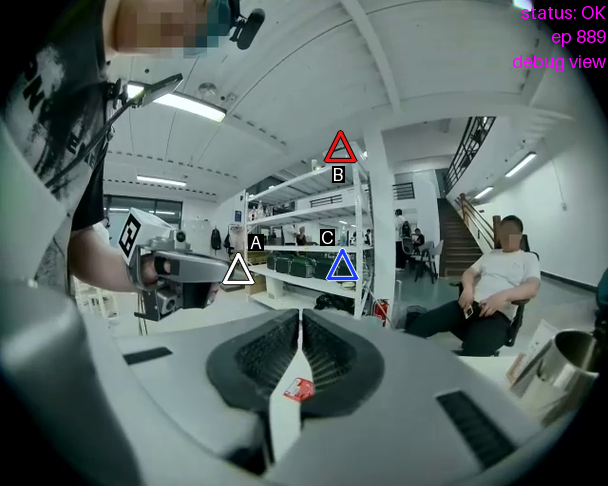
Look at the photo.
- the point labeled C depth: 1.51 m
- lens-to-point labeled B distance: 1.44 m
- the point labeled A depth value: 4.60 m
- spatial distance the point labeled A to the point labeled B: 4.58 m
